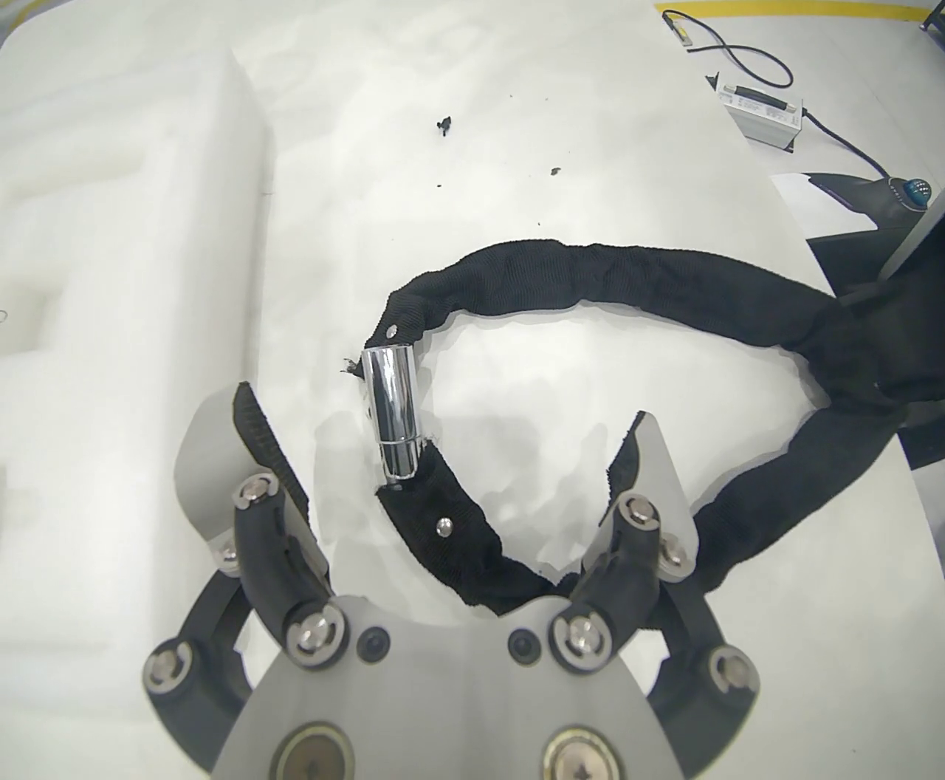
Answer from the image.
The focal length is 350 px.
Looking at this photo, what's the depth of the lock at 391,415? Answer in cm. Its depth is about 12.6 centimeters.
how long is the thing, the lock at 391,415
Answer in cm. 4.9 centimeters, roughly.
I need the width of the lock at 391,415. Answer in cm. Something like 1.8 centimeters.
